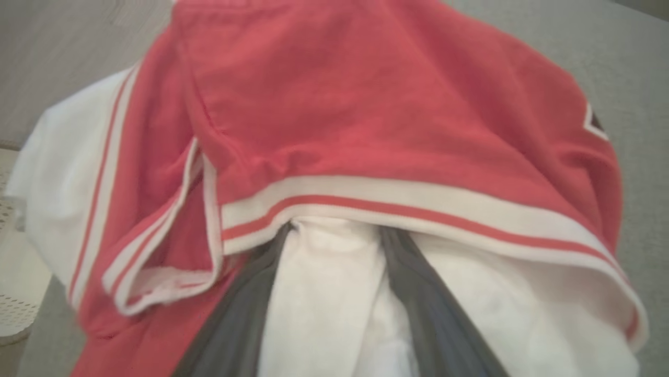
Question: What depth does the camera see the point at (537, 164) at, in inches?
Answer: 3.5 inches

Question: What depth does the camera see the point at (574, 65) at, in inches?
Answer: 5.7 inches

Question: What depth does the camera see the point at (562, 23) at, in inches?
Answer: 6.2 inches

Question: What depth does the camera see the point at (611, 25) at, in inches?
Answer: 6.4 inches

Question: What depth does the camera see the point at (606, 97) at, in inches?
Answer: 5.4 inches

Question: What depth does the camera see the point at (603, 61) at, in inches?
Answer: 5.9 inches

